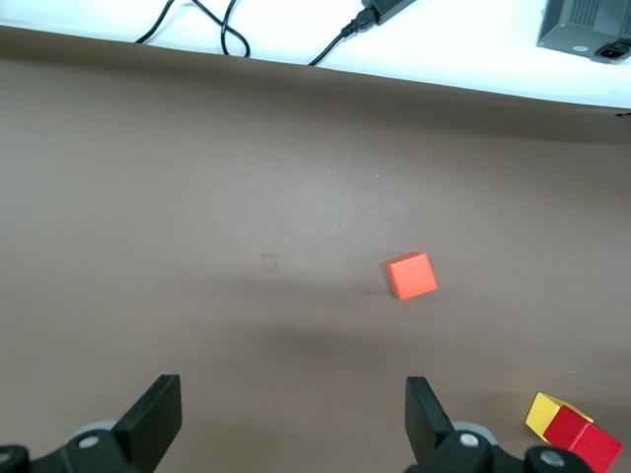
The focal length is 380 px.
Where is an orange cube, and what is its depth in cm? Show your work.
Location: (410, 273)
Edges: (391, 281), (431, 268)
Span in the image = sqrt((431 - 391)^2 + (281 - 268)^2) = 42 px
Actual span ≈ 5.4 cm
Depth = focal length * actual span / span in the image = 380 * 5.4 / 42 = 48.9 cm
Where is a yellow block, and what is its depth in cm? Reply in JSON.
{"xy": [546, 406], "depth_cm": 51.2}
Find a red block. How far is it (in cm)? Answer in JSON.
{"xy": [570, 433], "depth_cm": 45.5}
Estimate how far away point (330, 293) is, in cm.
53.6
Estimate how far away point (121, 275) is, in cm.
54.0
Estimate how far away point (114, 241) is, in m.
0.539
